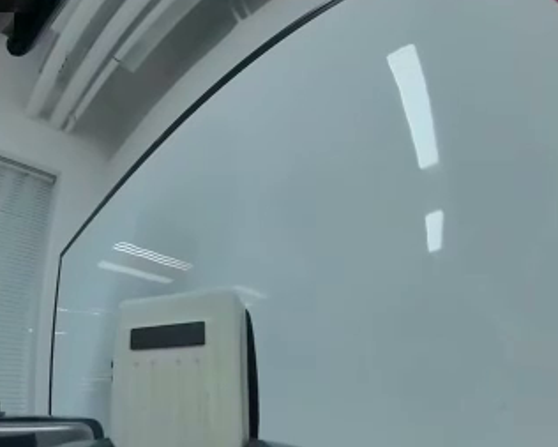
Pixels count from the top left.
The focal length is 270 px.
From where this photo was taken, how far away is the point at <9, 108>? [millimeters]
Approximately 1044 mm.
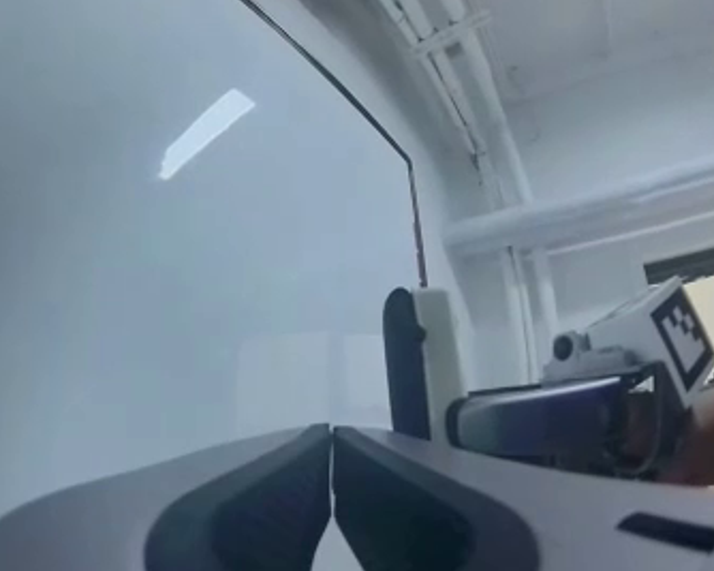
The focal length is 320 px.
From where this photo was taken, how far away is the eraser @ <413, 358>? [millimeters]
Approximately 156 mm.
